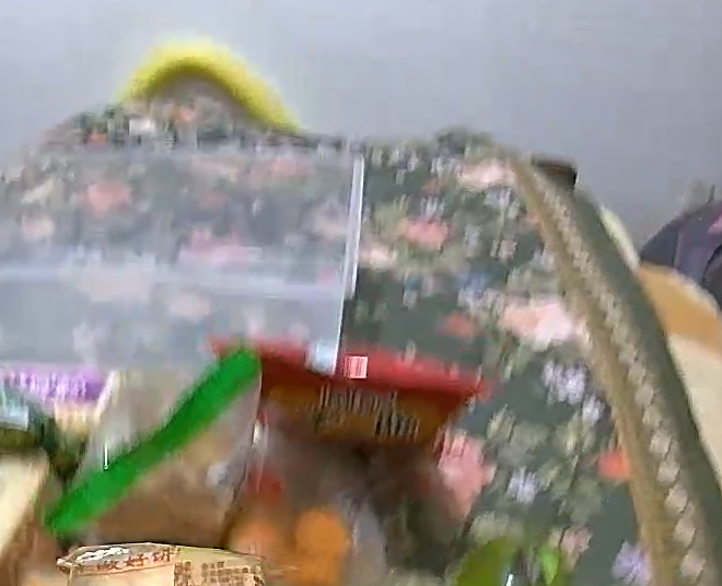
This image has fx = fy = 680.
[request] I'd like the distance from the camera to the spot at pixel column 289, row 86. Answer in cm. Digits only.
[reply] 153.6
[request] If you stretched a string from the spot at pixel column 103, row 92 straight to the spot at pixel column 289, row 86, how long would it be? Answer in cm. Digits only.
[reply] 44.0
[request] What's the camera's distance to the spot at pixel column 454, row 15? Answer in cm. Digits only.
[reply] 145.0
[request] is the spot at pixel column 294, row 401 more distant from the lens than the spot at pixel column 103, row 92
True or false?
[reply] False.
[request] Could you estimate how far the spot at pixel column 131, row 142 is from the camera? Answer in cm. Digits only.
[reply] 68.9
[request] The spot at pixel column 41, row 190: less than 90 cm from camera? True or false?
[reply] True.
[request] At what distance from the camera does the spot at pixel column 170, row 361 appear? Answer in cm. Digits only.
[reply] 30.6
